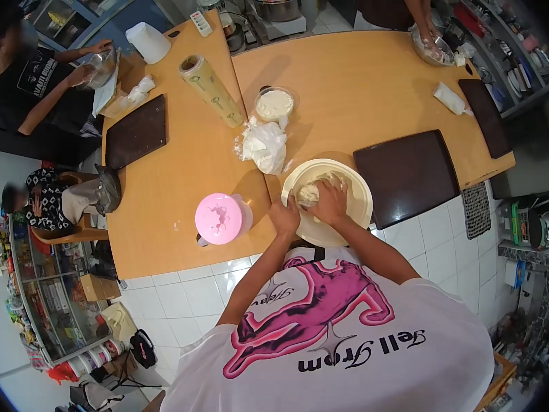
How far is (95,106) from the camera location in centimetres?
59.6

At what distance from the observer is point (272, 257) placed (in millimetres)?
444

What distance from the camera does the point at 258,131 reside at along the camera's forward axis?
51.2 centimetres

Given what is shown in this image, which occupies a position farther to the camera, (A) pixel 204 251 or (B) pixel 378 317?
(A) pixel 204 251

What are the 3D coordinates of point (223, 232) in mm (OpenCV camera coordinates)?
(-117, 61, 471)

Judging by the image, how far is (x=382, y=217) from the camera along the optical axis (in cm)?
56.2

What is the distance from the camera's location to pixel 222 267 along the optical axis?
54.52 inches

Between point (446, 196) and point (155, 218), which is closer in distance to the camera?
point (446, 196)

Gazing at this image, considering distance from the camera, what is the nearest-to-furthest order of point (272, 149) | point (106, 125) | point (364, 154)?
1. point (272, 149)
2. point (364, 154)
3. point (106, 125)

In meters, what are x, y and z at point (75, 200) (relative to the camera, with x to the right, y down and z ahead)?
(-1.261, -0.040, 0.886)

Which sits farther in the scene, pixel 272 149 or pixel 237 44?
pixel 237 44

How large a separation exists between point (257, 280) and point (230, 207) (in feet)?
0.57

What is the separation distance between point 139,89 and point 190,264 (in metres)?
0.74

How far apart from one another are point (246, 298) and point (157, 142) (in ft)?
2.11

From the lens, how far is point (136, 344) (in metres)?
1.36

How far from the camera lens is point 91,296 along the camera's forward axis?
1209mm

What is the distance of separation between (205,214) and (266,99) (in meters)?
0.41

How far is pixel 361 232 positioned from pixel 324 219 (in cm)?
10.1

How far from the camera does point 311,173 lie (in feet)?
1.97

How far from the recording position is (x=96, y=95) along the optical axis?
0.60 m

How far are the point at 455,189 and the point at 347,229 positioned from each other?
0.47m

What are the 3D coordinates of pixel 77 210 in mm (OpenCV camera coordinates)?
(-1345, 31, 964)

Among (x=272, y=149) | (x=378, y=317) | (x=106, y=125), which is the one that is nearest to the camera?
(x=378, y=317)
